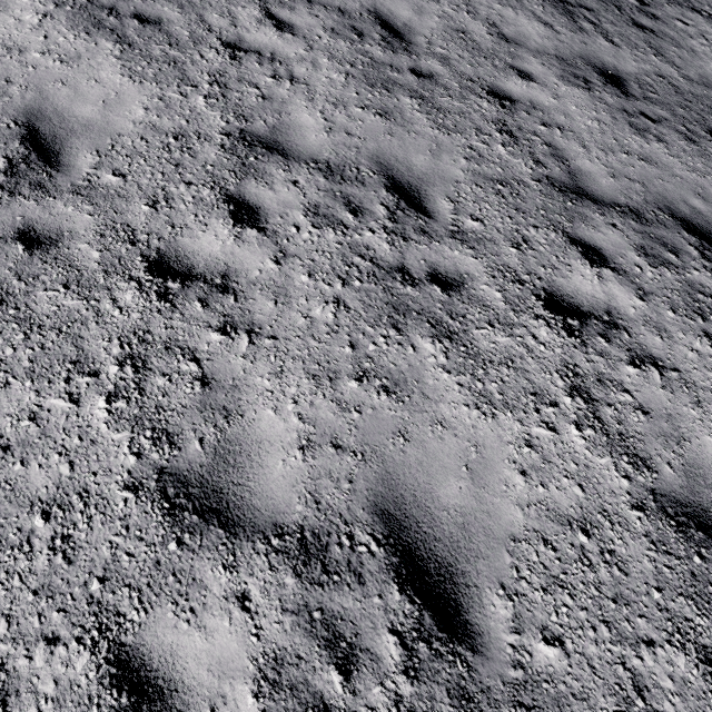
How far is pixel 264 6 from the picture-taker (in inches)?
233

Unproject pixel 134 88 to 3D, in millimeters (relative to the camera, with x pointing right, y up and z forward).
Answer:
(-2842, 3426, 4559)

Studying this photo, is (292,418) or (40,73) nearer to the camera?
(292,418)

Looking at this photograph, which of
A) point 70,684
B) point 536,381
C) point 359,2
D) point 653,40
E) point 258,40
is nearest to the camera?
point 70,684

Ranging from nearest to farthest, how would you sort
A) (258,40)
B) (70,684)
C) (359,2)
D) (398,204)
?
1. (70,684)
2. (398,204)
3. (258,40)
4. (359,2)

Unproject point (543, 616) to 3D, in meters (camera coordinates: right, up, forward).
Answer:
(1.39, -1.93, 2.64)

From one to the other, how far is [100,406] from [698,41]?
45.3 feet

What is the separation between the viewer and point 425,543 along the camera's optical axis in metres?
2.75

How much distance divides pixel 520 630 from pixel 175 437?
2.98m

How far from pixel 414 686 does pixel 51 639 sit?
238 cm

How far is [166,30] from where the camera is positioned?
5.20 m

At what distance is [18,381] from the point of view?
2.93 m

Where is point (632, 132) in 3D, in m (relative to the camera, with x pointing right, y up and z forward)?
(4.55, 3.67, 5.86)

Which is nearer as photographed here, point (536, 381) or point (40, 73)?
point (536, 381)

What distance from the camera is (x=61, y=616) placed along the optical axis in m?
2.34

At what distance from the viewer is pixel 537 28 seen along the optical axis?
721 cm

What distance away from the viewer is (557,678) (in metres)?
2.49

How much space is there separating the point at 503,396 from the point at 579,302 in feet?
5.23

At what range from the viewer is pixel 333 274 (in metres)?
3.74

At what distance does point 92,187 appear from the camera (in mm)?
3848

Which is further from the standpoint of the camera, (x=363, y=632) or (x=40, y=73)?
(x=40, y=73)

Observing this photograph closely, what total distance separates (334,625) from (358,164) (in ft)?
15.7

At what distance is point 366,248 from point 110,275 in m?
2.57
